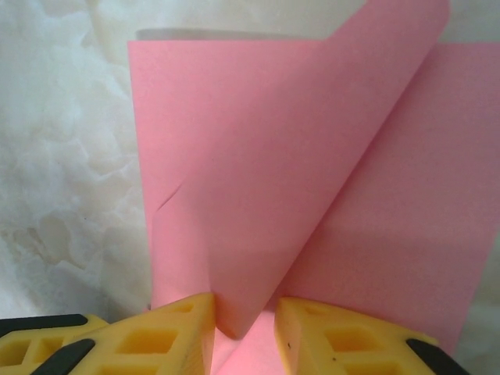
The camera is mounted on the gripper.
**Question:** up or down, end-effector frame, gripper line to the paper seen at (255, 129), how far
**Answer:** 5.3 centimetres up

